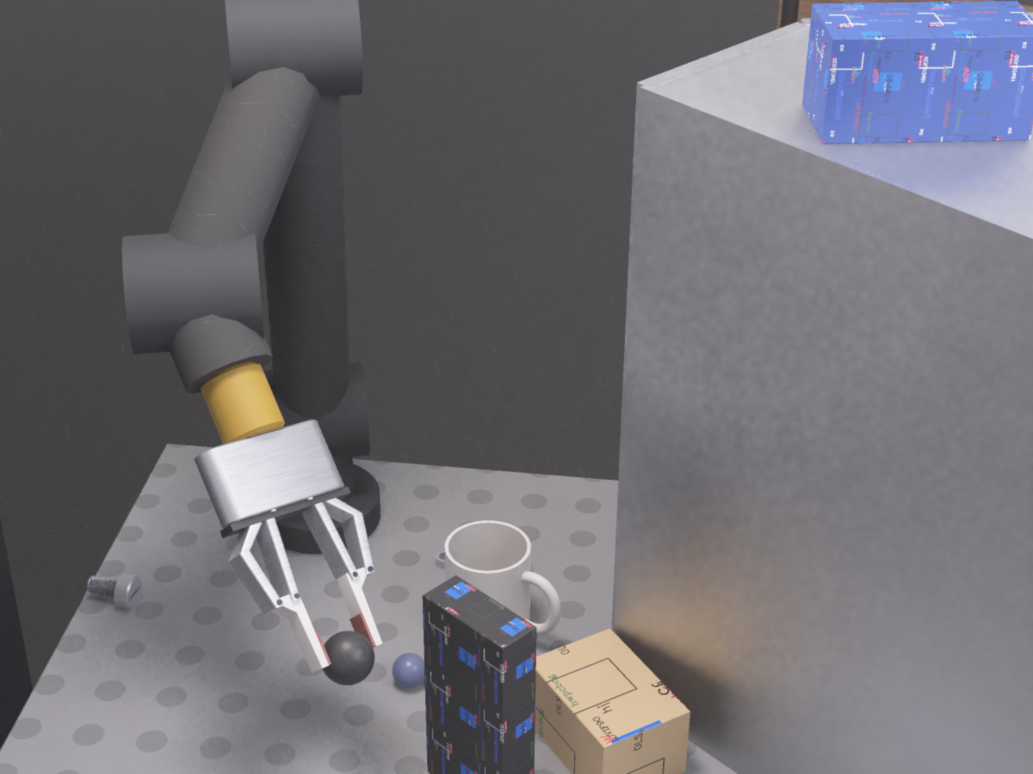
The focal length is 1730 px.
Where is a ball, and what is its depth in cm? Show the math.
Pixel: (349, 658)
Edges: (348, 631), (348, 684)
Size in pixels = 684 − 631 = 53 px
Actual size ≈ 3.8 cm
Depth = focal length × actual size ÷ size in pixels = 1730 × 3.8 ÷ 53 = 124.0 cm
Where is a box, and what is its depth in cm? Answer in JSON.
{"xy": [919, 72], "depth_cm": 109.7}
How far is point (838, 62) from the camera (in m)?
1.09
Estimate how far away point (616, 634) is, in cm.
146.0
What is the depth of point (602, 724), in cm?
135.9
